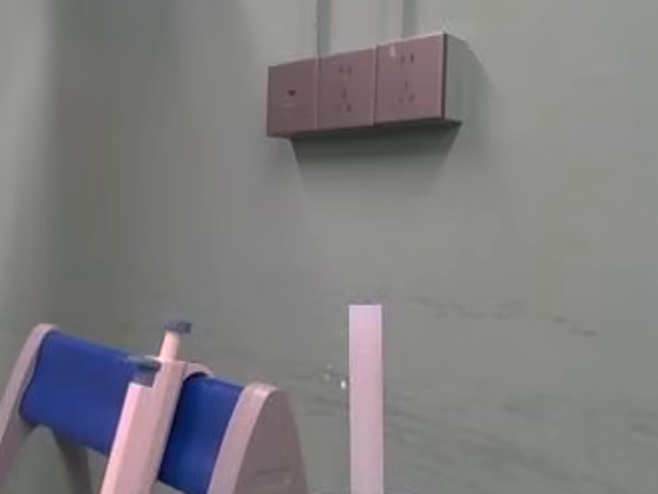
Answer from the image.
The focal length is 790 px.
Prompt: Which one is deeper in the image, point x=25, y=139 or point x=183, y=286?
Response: point x=25, y=139

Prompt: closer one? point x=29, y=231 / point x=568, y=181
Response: point x=568, y=181

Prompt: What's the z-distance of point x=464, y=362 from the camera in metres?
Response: 0.799 m

